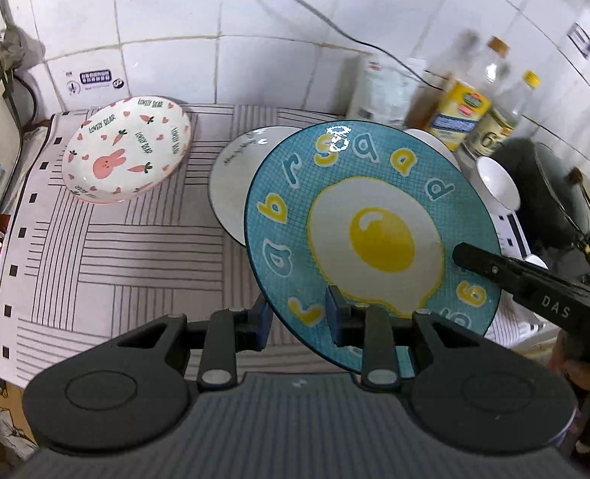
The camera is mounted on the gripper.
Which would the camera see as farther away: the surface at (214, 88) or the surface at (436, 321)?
The more distant is the surface at (214, 88).

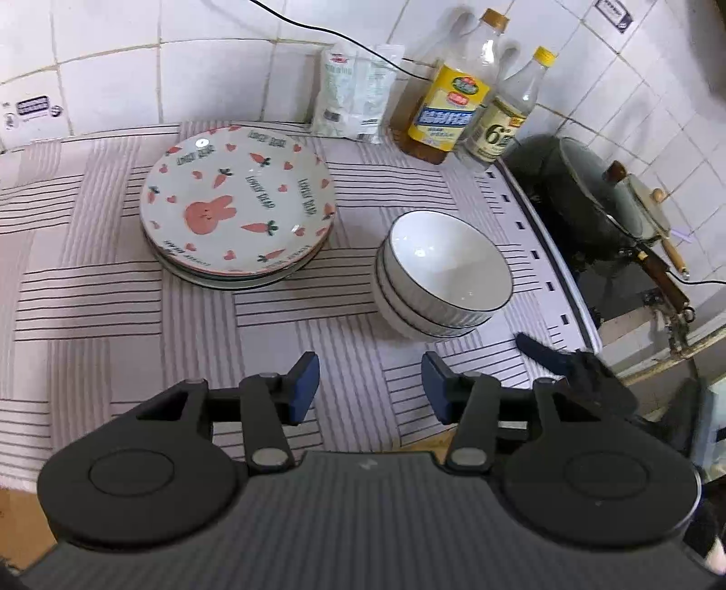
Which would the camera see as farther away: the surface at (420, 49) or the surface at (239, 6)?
The more distant is the surface at (420, 49).

